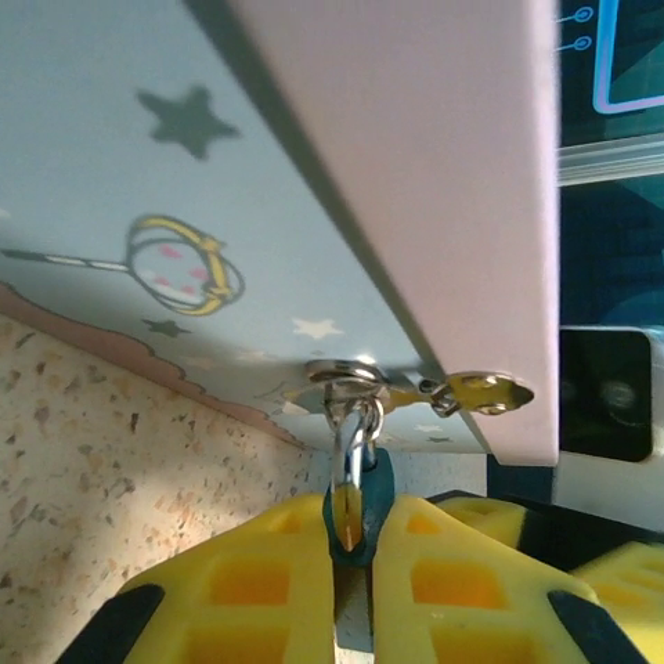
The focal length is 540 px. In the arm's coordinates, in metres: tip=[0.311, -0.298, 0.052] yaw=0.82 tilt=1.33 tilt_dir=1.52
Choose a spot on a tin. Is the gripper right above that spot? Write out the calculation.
Tin: pixel (111, 166)
Going straight down, the gripper lands at: (157, 516)
Error right in the image ≈ -0.058 m
Error up in the image ≈ 0.039 m
Image right, in the arm's axes = (cos(yaw), sin(yaw)) = (cos(0.82), sin(0.82)) = (0.682, 0.731)
Image up, in the arm's axes = (-sin(yaw), cos(yaw)) = (-0.731, 0.682)
Move = error right × image right + error up × image up = -0.058 × (0.682, 0.731) + 0.039 × (-0.731, 0.682) = (-0.068, -0.016) m
New position = tip + move = (0.311, -0.298) + (-0.068, -0.016) = (0.243, -0.314) m
Distance to move = √((-0.068)² + (-0.016)²) = 0.070 m
Lined up (within 0.02 m)? 0.070 ≥ 0.02, so no
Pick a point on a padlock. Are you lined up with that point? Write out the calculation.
Padlock: pixel (347, 477)
Going straight down, the gripper lands at: (157, 516)
Error right in the image ≈ -0.015 m (as if seen from straight overhead; perspective puts the point's pixel right of the landing spot)
Error up in the image ≈ 0.010 m
Image right, in the arm's axes = (cos(yaw), sin(yaw)) = (cos(0.82), sin(0.82)) = (0.682, 0.731)
Image up, in the arm's axes = (-sin(yaw), cos(yaw)) = (-0.731, 0.682)
Move = error right × image right + error up × image up = -0.015 × (0.682, 0.731) + 0.010 × (-0.731, 0.682) = (-0.018, -0.004) m
New position = tip + move = (0.311, -0.298) + (-0.018, -0.004) = (0.293, -0.302) m
Distance to move = √((-0.018)² + (-0.004)²) = 0.018 m
Lined up (within 0.02 m)? 0.018 < 0.02, so yes
